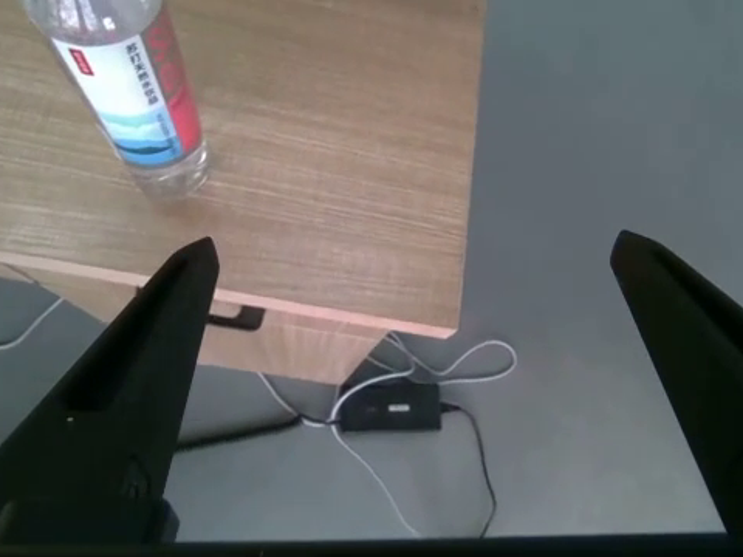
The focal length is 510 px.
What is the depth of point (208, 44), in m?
0.40
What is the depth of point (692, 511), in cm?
112.2
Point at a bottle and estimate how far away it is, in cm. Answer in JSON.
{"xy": [112, 36], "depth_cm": 21.1}
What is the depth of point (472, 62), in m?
0.44
